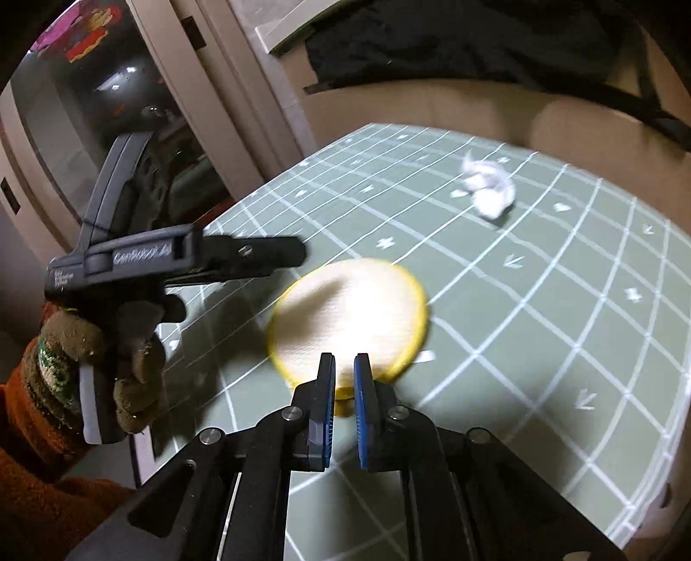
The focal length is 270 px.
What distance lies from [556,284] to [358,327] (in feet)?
0.459

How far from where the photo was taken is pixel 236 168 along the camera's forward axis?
70.4cm

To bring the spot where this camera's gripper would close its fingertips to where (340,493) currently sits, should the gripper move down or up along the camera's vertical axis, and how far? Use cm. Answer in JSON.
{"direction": "down", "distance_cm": 6.9}

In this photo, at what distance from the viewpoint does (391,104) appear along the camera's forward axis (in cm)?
40.3

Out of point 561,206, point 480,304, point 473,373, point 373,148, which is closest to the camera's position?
point 473,373

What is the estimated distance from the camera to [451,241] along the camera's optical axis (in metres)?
0.196

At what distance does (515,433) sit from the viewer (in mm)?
99

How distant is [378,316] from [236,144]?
757 mm

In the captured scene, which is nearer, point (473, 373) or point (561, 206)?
point (473, 373)

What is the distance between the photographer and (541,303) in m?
0.136

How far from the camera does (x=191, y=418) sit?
6.60 inches

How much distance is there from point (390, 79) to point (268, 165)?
52.8 cm

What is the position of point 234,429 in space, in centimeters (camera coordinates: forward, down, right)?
(15.3, 9.4, -7.5)

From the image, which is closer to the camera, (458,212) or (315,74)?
(458,212)

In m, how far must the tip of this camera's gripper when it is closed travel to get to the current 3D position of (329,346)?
0.031

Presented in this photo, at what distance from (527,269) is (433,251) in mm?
74

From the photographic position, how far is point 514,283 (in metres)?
0.153

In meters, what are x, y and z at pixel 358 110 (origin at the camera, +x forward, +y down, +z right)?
(0.488, -0.402, 0.032)

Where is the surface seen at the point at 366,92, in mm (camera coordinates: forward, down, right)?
(427, -404, 45)

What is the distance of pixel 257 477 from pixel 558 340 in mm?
163

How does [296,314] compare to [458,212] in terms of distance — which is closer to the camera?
[296,314]

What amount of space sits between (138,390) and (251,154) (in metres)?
0.794

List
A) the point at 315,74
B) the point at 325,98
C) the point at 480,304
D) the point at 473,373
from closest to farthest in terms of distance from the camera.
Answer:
the point at 473,373
the point at 480,304
the point at 315,74
the point at 325,98

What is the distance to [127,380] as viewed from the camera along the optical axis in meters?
0.119

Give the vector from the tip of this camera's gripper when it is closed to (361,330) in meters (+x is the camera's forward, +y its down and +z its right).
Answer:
(0.029, -0.013, 0.010)

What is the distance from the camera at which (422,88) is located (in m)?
0.321

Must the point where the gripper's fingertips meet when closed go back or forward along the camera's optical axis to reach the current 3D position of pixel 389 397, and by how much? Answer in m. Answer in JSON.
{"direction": "back", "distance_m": 0.044}
